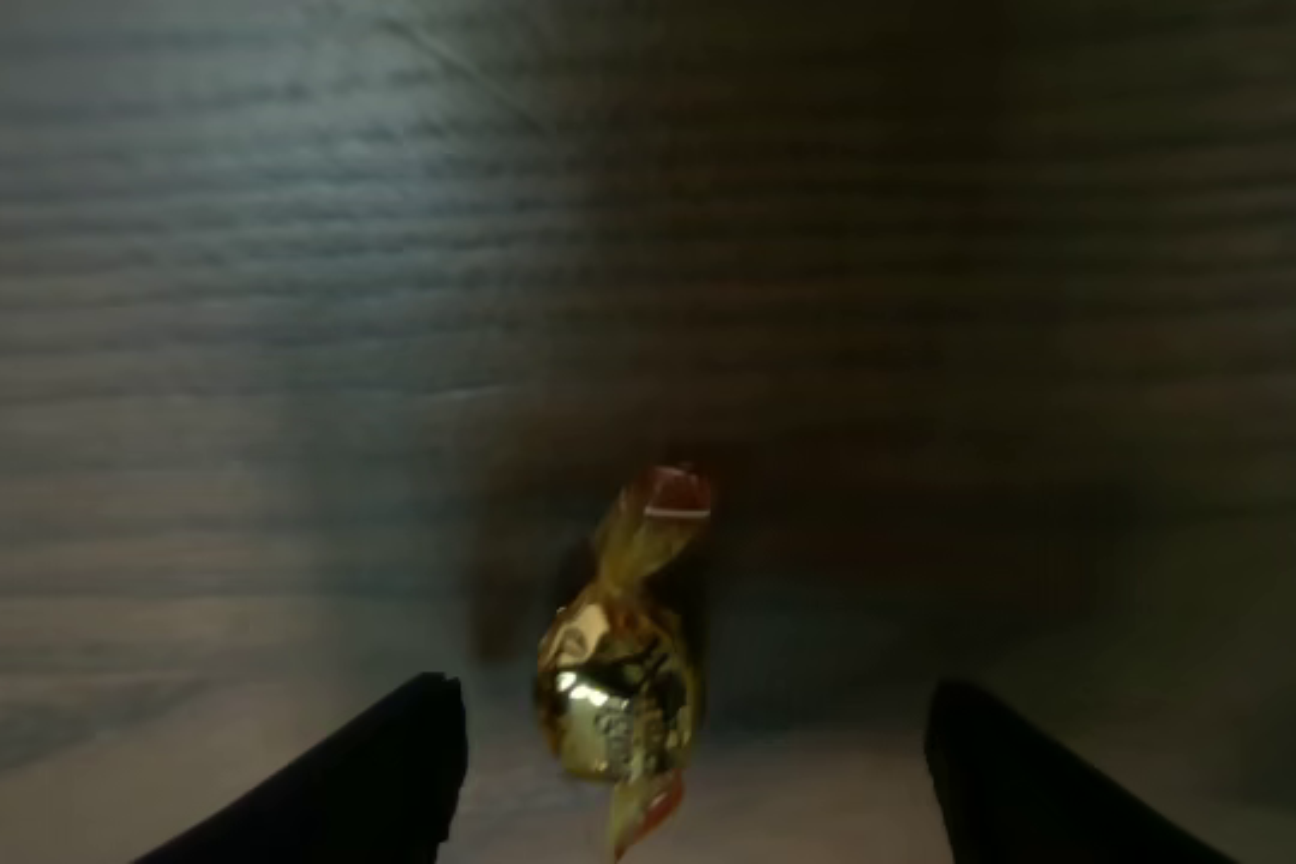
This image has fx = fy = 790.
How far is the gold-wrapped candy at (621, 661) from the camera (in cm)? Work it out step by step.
Physical span ≈ 1.9 cm
Opposite edges: (538, 657), (693, 665)
Span in pixels = sqrt((693 - 538)^2 + (665 - 657)^2) = 155 px
Distance from the camera = focal length * physical span / span in pixels = 790 * 1.9 / 155 = 9.7 cm
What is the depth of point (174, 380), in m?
0.087
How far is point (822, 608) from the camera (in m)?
0.104
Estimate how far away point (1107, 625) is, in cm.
10.8
